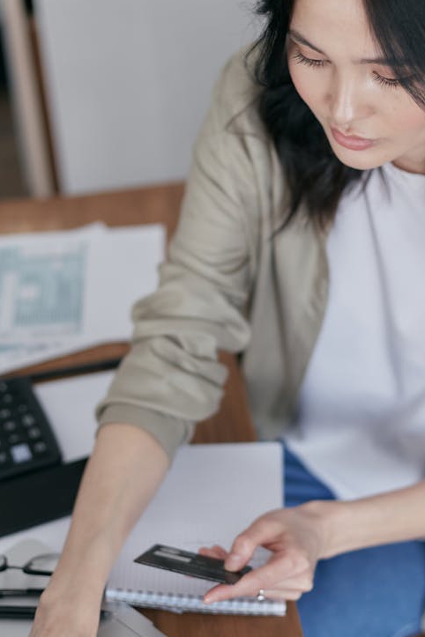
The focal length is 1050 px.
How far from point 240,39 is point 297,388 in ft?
1.72

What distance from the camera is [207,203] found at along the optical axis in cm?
104

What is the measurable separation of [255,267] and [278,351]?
106 mm

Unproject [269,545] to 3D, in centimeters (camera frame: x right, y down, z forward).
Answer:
(5, 18, 85)

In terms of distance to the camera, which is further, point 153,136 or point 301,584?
point 153,136

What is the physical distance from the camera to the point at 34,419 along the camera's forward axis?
1014 mm

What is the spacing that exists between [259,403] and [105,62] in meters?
0.91

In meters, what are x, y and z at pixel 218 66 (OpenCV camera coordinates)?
(0.01, -0.37, 1.57)

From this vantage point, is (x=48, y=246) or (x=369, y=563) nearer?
(x=369, y=563)

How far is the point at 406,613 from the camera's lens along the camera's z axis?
1.09m

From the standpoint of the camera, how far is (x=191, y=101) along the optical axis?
1.74m

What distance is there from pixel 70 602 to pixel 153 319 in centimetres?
33

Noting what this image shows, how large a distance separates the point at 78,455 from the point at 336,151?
0.38 metres

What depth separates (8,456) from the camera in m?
0.97

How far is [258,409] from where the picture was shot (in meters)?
1.21

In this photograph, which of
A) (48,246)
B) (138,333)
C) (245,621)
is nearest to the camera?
(245,621)

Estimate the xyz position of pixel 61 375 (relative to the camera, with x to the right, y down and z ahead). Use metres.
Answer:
(-0.16, 0.06, 1.11)

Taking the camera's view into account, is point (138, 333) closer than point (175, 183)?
Yes

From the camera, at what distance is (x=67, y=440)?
1021mm

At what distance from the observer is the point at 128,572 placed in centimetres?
84

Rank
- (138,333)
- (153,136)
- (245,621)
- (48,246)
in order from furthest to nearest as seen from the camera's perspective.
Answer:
(153,136)
(48,246)
(138,333)
(245,621)

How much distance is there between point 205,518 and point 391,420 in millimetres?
323

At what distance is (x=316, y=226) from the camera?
1.05 metres
